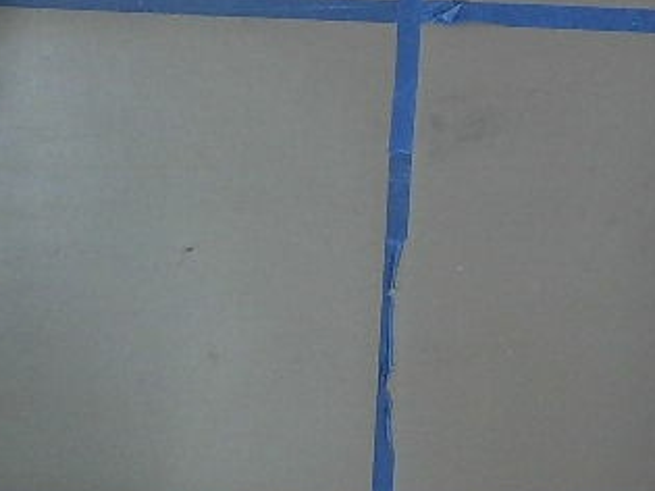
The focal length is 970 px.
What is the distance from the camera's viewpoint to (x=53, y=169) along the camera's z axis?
43.4cm

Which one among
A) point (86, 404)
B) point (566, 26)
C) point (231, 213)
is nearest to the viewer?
point (566, 26)

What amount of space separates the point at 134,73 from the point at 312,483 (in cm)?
20.9

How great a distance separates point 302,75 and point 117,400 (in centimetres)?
17.5

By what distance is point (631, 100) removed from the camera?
415mm

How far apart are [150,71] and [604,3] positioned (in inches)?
7.79

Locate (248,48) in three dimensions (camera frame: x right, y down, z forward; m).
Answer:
(-0.034, -0.085, 0.416)

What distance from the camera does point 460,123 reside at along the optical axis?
42.1cm

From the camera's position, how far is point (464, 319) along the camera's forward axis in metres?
0.447

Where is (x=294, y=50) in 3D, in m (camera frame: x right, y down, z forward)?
(-0.014, -0.084, 0.415)

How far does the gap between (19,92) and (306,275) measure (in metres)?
0.148

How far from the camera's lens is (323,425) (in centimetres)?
46.4

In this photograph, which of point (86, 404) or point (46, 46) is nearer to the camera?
point (46, 46)

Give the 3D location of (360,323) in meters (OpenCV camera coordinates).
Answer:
(0.016, 0.036, 0.449)

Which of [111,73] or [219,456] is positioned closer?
[111,73]

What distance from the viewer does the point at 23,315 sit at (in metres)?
0.454

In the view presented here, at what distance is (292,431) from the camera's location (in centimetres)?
46.6

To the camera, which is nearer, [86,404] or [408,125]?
[408,125]

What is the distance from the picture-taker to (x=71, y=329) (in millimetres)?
455

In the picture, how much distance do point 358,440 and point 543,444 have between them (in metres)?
0.088

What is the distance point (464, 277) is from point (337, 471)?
113 mm

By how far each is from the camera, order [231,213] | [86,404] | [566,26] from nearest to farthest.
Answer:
1. [566,26]
2. [231,213]
3. [86,404]

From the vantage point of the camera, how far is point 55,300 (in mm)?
451
